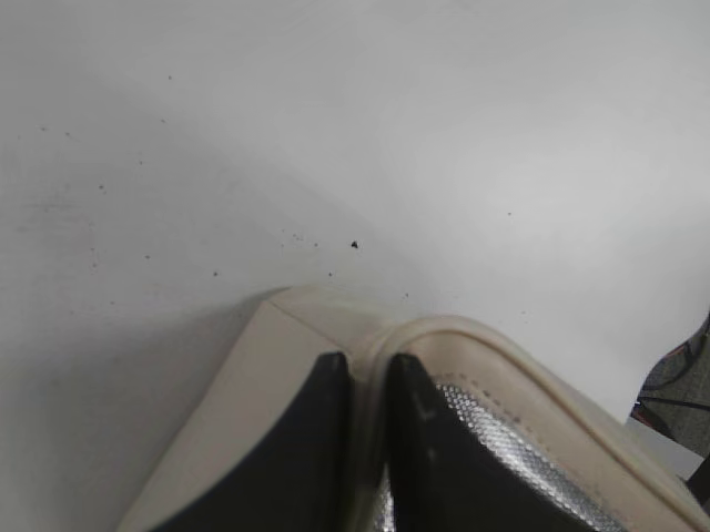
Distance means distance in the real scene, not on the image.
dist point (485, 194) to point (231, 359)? About 15.7 centimetres
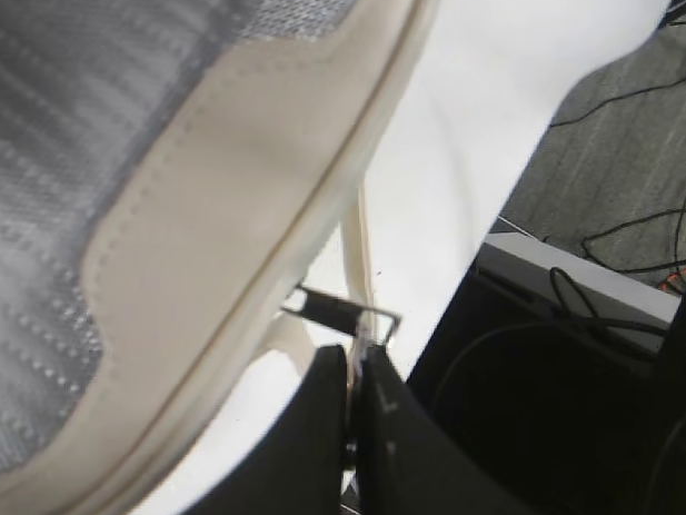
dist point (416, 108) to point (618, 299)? About 44.6 centimetres
